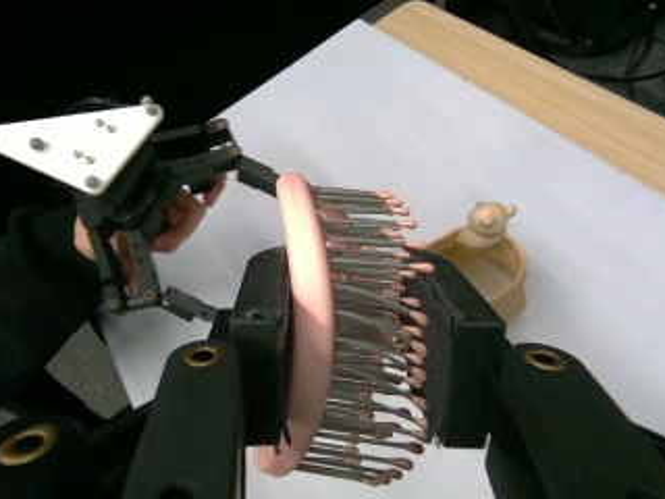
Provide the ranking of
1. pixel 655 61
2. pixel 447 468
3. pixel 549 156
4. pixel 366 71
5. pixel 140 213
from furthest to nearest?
1. pixel 655 61
2. pixel 366 71
3. pixel 549 156
4. pixel 447 468
5. pixel 140 213

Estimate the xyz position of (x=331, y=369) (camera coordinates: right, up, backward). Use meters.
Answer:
(0.000, -0.022, -0.083)

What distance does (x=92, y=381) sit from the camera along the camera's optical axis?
3.898ft

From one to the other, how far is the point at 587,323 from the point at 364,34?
1.505ft

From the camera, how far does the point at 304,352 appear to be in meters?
0.083

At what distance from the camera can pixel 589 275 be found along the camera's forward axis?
398mm

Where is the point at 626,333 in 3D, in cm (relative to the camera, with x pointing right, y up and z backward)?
(23.0, -6.6, -36.9)

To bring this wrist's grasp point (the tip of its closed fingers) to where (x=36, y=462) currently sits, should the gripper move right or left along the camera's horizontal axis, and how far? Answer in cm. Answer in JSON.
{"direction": "left", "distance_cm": 3.5}

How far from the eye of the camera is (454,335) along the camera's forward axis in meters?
0.076

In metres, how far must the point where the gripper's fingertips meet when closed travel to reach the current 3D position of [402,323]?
0.023

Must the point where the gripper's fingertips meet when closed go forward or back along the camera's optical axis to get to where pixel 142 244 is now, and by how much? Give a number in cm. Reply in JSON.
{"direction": "forward", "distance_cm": 16.7}

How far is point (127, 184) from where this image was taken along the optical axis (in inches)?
10.59

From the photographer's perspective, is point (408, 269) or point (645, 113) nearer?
point (408, 269)

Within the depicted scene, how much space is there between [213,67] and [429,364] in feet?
3.054

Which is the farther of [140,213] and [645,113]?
[645,113]

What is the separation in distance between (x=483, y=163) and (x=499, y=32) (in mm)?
1259

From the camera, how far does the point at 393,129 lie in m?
0.525

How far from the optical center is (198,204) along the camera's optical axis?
36.1cm

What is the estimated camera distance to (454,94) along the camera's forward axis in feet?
1.749

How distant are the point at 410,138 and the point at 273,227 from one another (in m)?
0.184

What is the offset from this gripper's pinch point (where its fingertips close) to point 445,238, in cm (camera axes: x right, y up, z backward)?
(8.6, 1.5, -24.4)

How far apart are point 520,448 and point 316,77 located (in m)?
0.594

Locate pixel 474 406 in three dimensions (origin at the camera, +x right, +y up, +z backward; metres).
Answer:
(0.024, -0.027, -0.079)

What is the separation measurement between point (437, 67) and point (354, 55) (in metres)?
0.114

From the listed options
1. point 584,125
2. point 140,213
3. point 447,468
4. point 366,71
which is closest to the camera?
point 140,213

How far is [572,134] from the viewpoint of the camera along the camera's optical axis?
0.498 m

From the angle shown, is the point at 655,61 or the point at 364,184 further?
the point at 655,61
